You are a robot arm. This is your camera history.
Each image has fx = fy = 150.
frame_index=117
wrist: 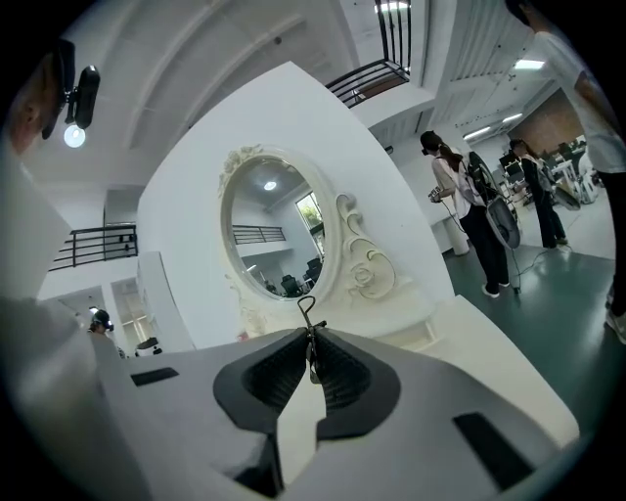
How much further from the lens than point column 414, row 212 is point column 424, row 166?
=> 203.6 cm
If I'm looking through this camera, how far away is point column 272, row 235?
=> 54.4 cm
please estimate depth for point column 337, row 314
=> 44.5 cm
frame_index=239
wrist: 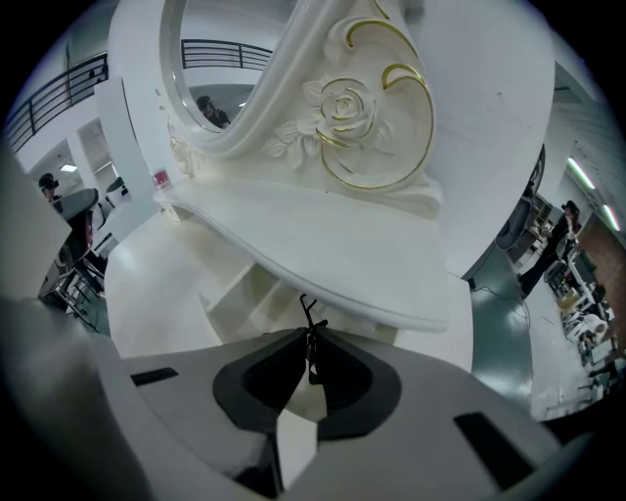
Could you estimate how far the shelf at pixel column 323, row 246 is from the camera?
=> 12.2 cm
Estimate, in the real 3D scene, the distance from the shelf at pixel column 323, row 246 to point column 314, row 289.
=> 3.9 cm
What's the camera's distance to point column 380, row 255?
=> 11.3 cm
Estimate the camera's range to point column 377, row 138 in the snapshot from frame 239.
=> 11.6 cm
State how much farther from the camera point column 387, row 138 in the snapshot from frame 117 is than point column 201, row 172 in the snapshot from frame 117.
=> 156.4 cm
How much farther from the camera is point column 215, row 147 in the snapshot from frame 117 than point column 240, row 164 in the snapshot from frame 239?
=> 36.0 cm
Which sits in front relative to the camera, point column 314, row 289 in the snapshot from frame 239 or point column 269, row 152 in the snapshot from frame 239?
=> point column 314, row 289 in the snapshot from frame 239
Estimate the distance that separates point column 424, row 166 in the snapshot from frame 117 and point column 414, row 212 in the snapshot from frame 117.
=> 332.8 cm
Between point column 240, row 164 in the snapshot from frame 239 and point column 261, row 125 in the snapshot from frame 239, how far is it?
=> 10.6 cm
